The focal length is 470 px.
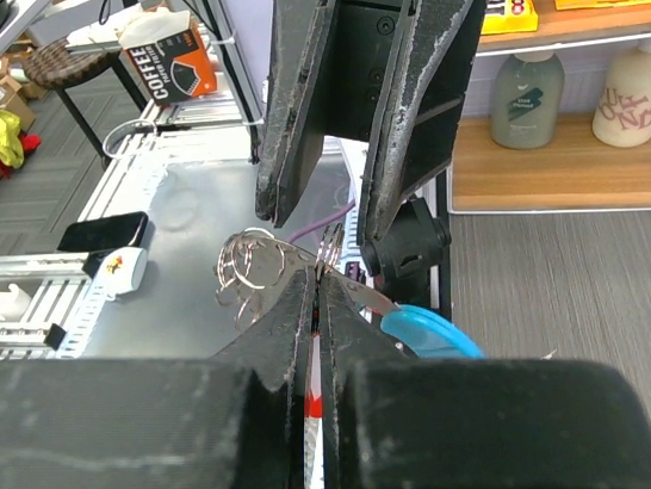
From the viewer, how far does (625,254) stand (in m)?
0.558

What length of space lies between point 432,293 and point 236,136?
0.473 m

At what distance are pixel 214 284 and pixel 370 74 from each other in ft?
1.692

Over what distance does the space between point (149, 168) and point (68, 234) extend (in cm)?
17.7

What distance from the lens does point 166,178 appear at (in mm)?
809

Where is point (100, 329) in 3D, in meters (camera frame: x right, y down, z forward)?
(-0.307, 0.116, 0.636)

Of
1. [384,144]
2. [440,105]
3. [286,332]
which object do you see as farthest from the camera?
[440,105]

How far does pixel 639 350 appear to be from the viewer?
0.489 meters

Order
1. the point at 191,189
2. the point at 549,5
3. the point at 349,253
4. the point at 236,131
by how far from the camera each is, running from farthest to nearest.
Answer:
1. the point at 236,131
2. the point at 191,189
3. the point at 349,253
4. the point at 549,5

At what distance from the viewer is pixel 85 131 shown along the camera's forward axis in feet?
5.539

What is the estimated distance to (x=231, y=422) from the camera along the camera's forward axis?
3.6 cm

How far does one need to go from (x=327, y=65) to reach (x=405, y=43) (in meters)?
0.029

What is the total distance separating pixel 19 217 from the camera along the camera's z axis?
207.0 cm

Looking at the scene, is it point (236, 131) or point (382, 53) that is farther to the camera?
point (236, 131)

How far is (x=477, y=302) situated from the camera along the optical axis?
55.8 centimetres

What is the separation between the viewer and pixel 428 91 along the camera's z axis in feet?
0.538

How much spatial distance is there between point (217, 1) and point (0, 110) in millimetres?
2234

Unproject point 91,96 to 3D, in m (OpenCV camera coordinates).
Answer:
(-1.318, -0.835, 2.580)

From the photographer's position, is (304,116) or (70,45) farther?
(70,45)

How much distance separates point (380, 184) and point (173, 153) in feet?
2.624

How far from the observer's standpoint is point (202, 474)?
0.030 metres

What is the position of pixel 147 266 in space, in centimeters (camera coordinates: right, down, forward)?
(-26.4, 3.2, 69.1)

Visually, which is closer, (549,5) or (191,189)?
(549,5)
